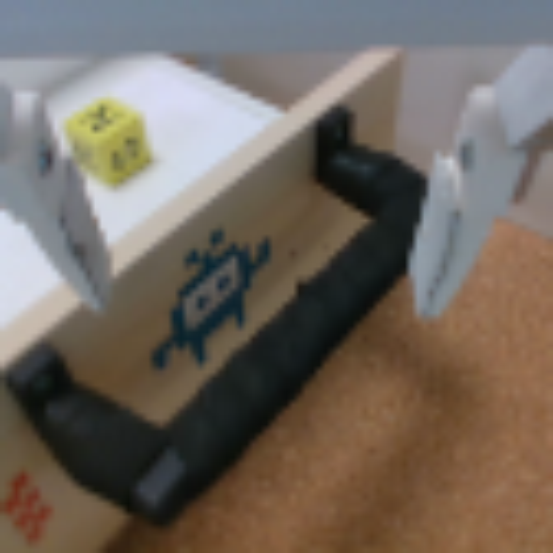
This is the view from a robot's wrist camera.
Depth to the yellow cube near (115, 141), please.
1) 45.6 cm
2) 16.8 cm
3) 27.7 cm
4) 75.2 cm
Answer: 1
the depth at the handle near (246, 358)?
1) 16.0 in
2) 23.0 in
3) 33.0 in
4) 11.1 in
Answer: 4
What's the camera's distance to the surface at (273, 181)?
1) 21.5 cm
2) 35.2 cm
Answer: 2
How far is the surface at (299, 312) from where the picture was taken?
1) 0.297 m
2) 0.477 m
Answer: 1
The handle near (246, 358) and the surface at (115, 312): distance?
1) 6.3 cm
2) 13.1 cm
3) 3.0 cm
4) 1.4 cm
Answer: 1
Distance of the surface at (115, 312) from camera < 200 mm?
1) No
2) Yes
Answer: 1
